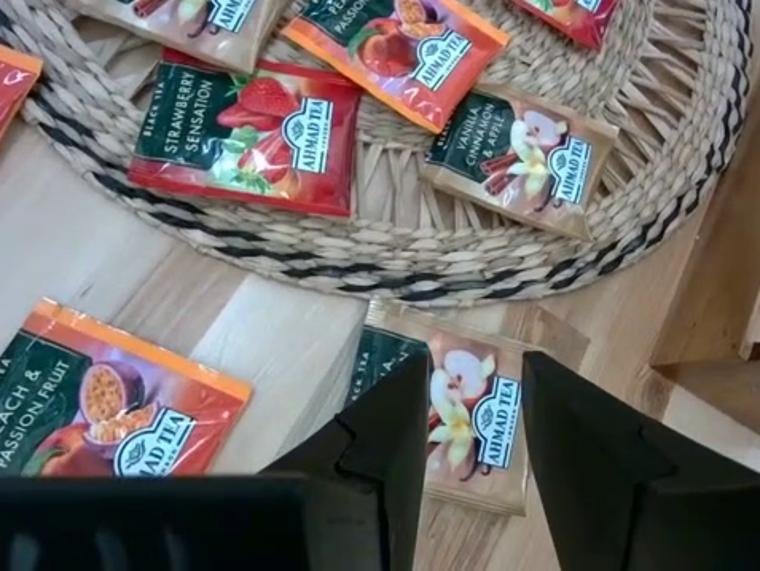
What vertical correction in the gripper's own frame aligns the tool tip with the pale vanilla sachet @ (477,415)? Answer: Down by 5.6 centimetres.
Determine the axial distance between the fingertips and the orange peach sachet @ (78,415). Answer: ~4.1 centimetres.
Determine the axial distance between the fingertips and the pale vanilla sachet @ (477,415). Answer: ~7.0 centimetres.
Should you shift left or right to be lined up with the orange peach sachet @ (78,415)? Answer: Left.
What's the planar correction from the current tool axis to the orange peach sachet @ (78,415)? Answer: Left by 12.1 centimetres and down by 3.7 centimetres.
